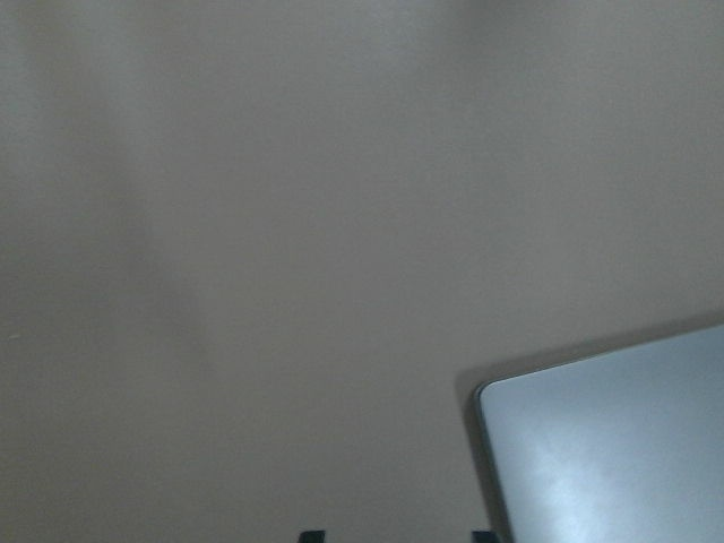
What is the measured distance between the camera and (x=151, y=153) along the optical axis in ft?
0.978

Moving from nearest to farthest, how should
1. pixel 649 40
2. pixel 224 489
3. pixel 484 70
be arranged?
pixel 224 489
pixel 484 70
pixel 649 40

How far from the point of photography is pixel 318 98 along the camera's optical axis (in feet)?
1.044

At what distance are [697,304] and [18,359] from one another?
406 mm

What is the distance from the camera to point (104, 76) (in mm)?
298

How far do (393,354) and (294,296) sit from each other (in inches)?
2.62

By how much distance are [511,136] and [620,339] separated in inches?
5.74

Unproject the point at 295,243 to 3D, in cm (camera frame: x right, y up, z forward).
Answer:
(-3.9, 1.8, 30.6)

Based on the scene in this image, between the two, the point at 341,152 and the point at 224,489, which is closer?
the point at 224,489

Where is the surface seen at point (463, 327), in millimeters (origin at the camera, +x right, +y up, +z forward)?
(61, -32, 316)

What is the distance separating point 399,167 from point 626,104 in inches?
6.52

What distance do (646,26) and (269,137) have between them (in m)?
0.274

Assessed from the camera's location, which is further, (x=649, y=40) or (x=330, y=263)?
(x=649, y=40)

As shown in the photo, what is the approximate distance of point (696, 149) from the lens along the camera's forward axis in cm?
35.9

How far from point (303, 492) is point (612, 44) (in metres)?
0.350

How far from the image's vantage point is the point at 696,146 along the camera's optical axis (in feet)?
1.179

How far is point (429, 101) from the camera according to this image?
0.330 metres

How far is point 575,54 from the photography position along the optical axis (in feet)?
1.155

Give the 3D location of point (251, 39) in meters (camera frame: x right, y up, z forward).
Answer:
(-0.066, 0.141, 0.315)

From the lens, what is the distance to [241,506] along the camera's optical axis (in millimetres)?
285

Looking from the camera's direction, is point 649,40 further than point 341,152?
Yes

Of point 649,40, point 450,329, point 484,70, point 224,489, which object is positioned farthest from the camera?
point 649,40

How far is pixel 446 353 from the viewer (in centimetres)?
31.3
